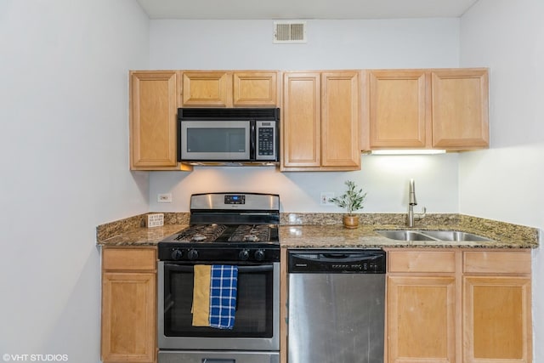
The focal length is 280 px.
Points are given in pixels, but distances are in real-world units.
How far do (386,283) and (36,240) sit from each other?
200 cm

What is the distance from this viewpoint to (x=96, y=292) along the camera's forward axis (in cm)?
187

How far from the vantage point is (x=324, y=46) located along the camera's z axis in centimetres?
262

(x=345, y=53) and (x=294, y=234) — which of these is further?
(x=345, y=53)

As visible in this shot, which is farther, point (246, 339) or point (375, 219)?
point (375, 219)

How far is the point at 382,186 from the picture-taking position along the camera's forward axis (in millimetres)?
2615

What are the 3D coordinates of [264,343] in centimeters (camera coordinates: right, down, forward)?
(-5, 106, 188)

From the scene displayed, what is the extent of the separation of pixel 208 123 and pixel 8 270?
1.45 meters

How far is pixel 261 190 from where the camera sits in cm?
264

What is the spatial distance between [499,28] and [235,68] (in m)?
2.08

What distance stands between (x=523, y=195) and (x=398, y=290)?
104cm

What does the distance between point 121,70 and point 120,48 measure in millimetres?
158

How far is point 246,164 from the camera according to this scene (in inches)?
98.8

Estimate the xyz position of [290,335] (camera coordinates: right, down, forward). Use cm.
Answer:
(12, 101, 187)

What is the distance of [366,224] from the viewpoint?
102 inches

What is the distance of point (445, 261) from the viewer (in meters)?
1.87

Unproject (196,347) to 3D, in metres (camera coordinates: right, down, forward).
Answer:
(-0.50, 1.10, 1.89)

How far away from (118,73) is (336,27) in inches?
74.9

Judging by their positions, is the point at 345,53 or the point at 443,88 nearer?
the point at 443,88

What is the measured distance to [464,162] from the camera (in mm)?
2510

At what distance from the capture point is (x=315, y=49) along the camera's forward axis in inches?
103

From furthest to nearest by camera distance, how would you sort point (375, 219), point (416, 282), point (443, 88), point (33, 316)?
point (375, 219)
point (443, 88)
point (416, 282)
point (33, 316)

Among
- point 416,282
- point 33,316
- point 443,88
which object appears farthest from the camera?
point 443,88
